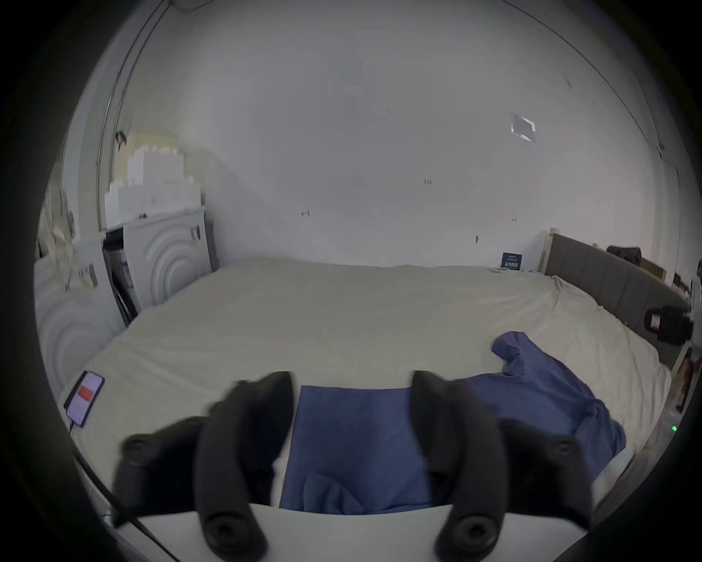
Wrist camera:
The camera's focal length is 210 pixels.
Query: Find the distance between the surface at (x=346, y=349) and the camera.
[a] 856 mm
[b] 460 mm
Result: b
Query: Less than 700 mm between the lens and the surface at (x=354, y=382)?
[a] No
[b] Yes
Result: b
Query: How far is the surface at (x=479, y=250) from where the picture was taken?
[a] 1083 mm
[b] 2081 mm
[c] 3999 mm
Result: a
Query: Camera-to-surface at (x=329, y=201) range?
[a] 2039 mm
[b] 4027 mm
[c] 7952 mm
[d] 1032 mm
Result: d
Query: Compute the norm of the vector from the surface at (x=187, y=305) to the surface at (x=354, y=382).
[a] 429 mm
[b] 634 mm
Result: b
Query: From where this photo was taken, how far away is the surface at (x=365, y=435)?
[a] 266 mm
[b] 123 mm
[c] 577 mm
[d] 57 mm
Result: a
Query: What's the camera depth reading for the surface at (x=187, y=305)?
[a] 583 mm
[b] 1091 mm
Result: a
